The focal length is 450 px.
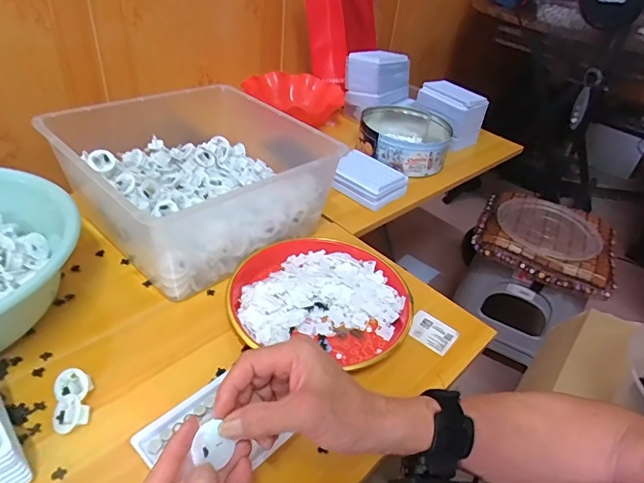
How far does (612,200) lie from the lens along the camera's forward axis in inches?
57.00

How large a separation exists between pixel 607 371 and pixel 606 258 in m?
0.325

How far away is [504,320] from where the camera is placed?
3.241ft

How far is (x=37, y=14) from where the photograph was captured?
2.320ft

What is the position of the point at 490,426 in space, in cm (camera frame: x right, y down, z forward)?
(13.9, 15.2, 35.9)

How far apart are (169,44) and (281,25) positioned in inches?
9.47

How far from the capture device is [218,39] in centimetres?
91.4

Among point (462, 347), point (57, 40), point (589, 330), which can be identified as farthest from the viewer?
point (57, 40)

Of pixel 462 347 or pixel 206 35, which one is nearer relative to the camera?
pixel 462 347

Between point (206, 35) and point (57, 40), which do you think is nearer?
point (57, 40)

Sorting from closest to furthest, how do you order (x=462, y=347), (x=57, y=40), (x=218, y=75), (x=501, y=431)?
(x=501, y=431)
(x=462, y=347)
(x=57, y=40)
(x=218, y=75)

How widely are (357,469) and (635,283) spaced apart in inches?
48.69

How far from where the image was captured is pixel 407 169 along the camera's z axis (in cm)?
81.3

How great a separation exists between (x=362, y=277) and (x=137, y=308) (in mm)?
271

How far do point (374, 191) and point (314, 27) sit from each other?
447 millimetres

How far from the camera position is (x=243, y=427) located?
0.320 metres

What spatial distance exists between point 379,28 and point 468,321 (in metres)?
0.920

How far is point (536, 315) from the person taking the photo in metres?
0.946

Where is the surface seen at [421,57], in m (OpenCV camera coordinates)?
(0.289, -0.533, 1.278)

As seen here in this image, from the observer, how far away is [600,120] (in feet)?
4.948

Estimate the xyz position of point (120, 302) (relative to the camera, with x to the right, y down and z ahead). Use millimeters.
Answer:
(-233, 71, 533)

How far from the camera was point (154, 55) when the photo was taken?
0.855 m

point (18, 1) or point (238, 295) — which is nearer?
point (238, 295)
